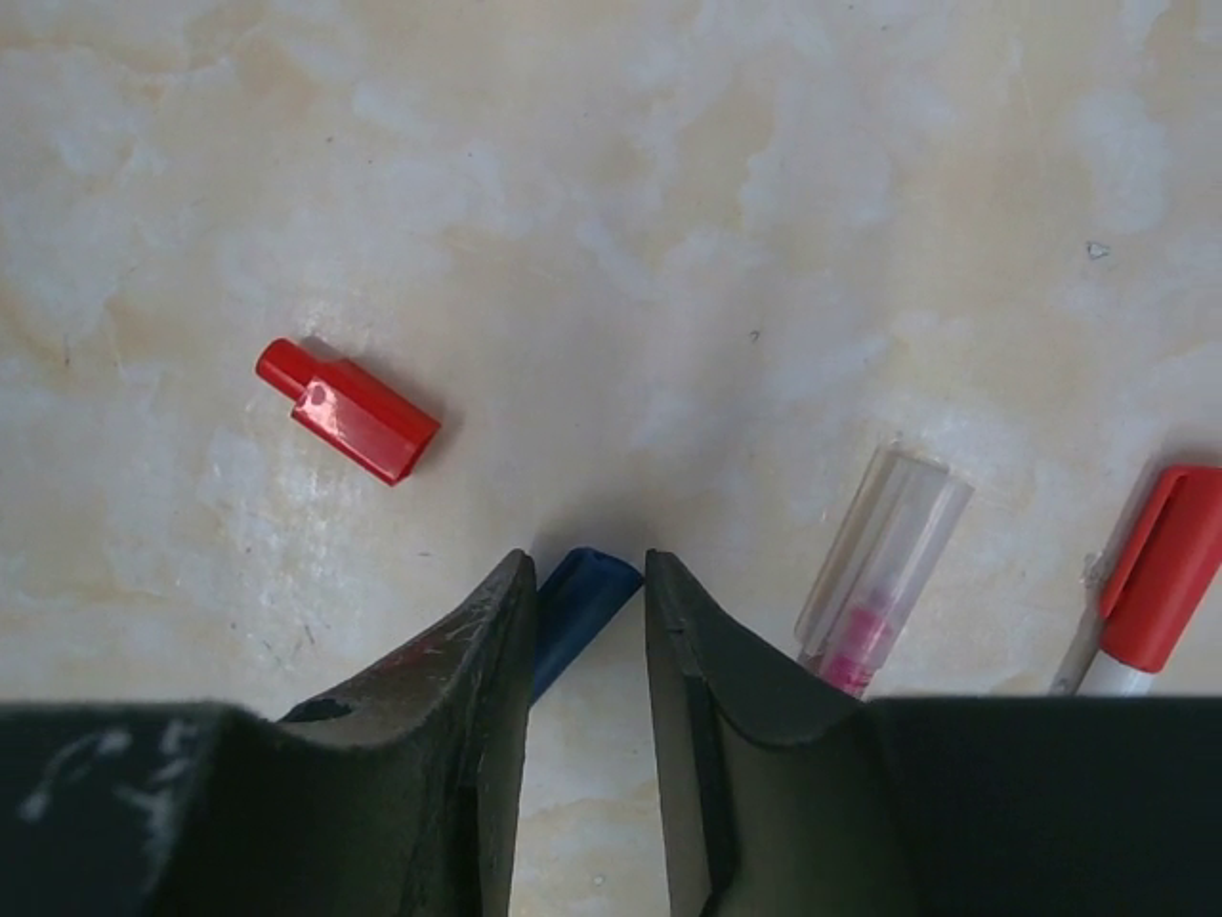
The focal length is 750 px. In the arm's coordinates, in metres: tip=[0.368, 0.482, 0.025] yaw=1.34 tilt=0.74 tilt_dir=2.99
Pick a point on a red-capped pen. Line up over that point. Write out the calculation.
Red-capped pen: pixel (1169, 562)
Spot straight below the gripper: (592, 566)
Gap right in the image ~ 0.108 m
Gap up in the image ~ 0.004 m
Image right, in the arm's axes = (cos(yaw), sin(yaw)) = (cos(1.34), sin(1.34)) = (0.229, 0.973)
Image up, in the arm's axes = (-sin(yaw), cos(yaw)) = (-0.973, 0.229)
Move = gap right * image right + gap up * image up = 0.108 * (0.229, 0.973) + 0.004 * (-0.973, 0.229) = (0.021, 0.106) m
Target = tip + move = (0.368, 0.482) + (0.021, 0.106) = (0.389, 0.588) m
Length of the move = sqrt(0.021**2 + 0.106**2) = 0.108 m
Lined up to begin with (within 0.02 m)? 0.108 >= 0.02, so no
